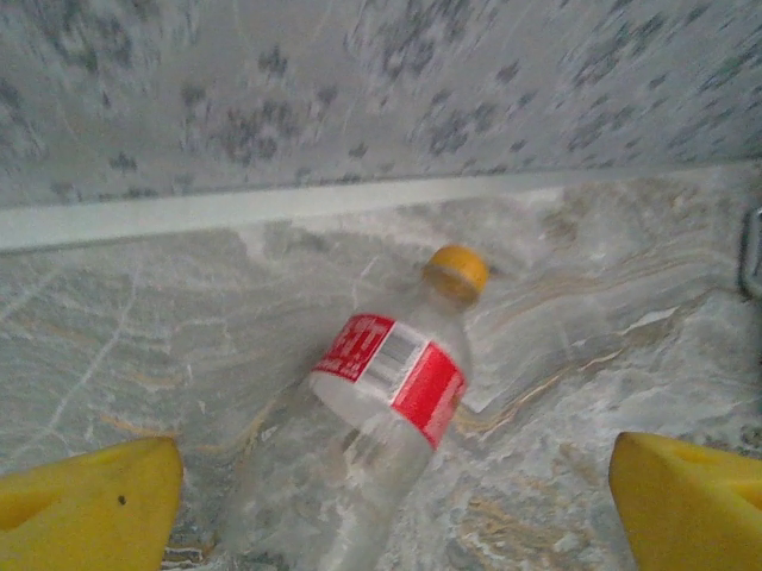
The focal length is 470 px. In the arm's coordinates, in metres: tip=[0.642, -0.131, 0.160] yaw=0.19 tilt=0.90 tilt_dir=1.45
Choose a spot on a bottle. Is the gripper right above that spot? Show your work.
Bottle: pixel (348, 440)
Going straight down, the gripper lands at: (306, 469)
Gap right in the picture ≈ 0.013 m
Gap up in the picture ≈ 0.010 m
Picture right, in the arm's axes = (cos(yaw), sin(yaw)) = (cos(0.19), sin(0.19)) = (0.982, 0.189)
Picture up, in the arm's axes = (-sin(yaw), cos(yaw)) = (-0.189, 0.982)
Move = gap right · picture right + gap up · picture up = 0.013 · (0.982, 0.189) + 0.010 · (-0.189, 0.982) = (0.011, 0.012) m
Target = tip + move = (0.642, -0.131) + (0.011, 0.012) = (0.653, -0.119) m
Length of the move = √(0.011² + 0.012²) = 0.016 m
Lined up (within 0.02 m)? 0.016 < 0.02, so yes
